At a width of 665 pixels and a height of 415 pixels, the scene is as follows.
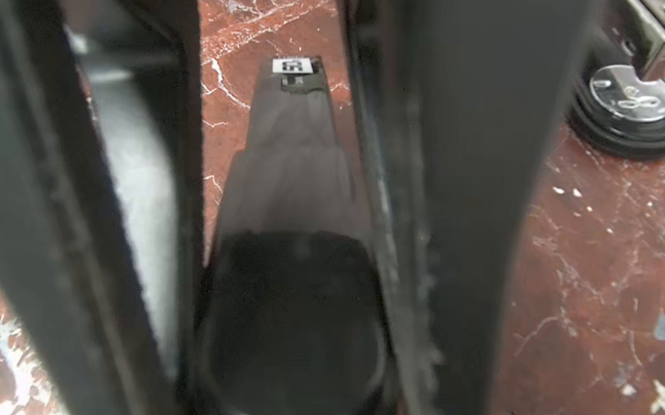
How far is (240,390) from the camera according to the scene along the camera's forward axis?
0.054 m

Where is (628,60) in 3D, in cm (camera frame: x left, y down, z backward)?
(-11.8, -5.6, -19.3)

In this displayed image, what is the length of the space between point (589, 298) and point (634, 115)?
72 millimetres

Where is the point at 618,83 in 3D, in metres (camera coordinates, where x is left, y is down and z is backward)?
(-0.112, -0.046, -0.190)

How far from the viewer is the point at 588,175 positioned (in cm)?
18.0

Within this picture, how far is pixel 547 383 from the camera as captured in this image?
14.3 cm

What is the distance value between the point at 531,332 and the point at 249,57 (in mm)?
160

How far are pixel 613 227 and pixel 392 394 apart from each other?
0.467 ft

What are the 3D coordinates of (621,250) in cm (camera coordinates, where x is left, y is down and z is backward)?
(-9.5, 1.3, -16.4)

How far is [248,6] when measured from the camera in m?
0.240

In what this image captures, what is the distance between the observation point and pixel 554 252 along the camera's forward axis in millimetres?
164

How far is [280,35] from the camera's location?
227 mm

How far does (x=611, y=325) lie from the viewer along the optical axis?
152mm

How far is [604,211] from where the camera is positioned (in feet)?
0.565

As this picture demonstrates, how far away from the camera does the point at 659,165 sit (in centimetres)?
18.2
